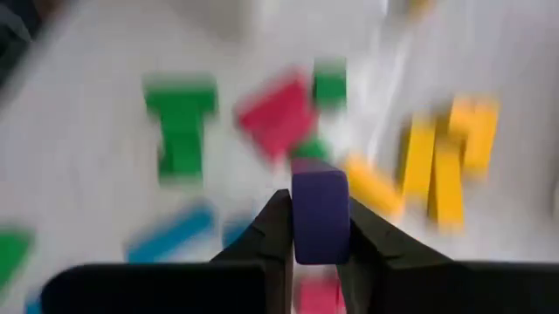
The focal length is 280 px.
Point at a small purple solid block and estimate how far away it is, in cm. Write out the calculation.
Location: (319, 181)
Endpoints: (293, 212), (348, 210)
Size in the image = √((348 - 293)² + (212 - 210)²) = 55 px
Physical size ≈ 1.5 cm
Distance from the camera = focal length × physical size / size in the image = 280 × 1.5 / 55 = 7.6 cm
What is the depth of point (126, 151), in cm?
26.5
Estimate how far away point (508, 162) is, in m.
0.29
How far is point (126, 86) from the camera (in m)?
0.28
